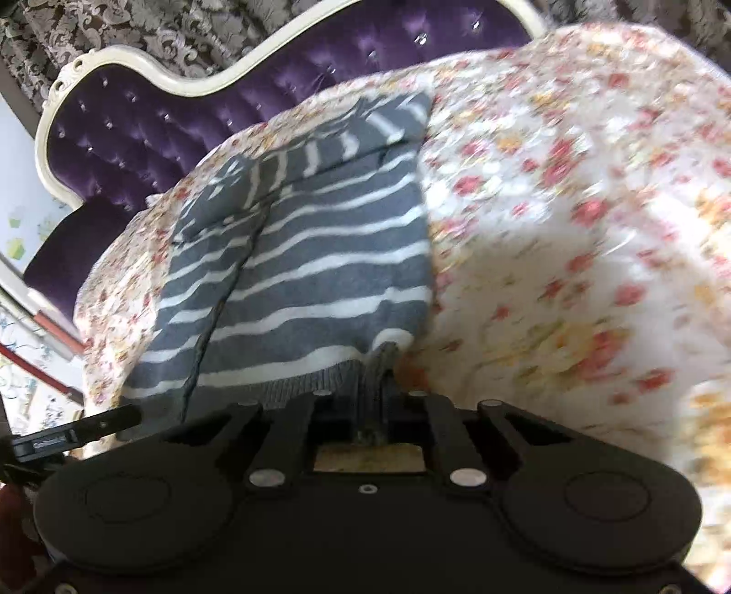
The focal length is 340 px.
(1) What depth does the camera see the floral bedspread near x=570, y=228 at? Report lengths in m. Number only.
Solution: 0.152
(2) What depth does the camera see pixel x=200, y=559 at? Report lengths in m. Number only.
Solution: 0.034
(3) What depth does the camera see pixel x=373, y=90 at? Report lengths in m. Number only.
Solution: 0.475
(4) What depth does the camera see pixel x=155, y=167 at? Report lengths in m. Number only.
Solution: 0.746
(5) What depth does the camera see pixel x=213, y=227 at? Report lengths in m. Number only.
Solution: 0.373
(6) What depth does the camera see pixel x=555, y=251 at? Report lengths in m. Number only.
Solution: 0.156
